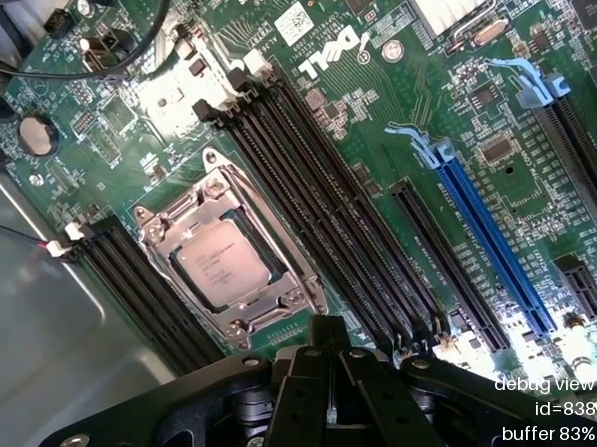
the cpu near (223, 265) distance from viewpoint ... 0.190 m
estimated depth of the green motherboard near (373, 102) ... 0.152 m
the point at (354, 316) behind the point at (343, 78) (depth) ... 0.039 m
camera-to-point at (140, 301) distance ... 0.221 m
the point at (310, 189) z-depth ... 0.171 m
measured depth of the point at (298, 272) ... 0.186 m
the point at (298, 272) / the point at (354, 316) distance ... 0.038 m
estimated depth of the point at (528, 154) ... 0.144 m
